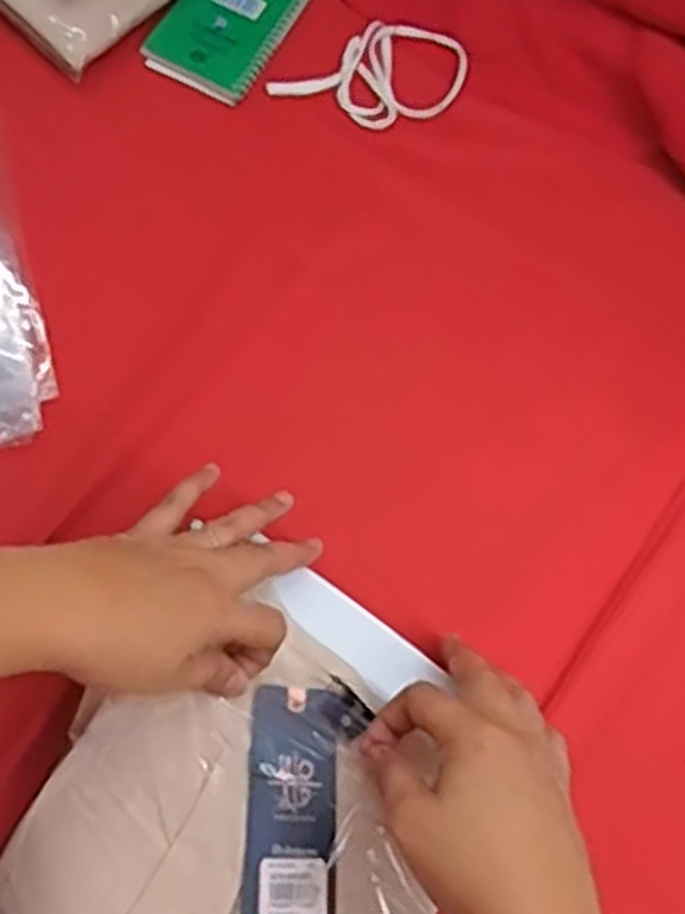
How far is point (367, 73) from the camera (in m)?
0.708
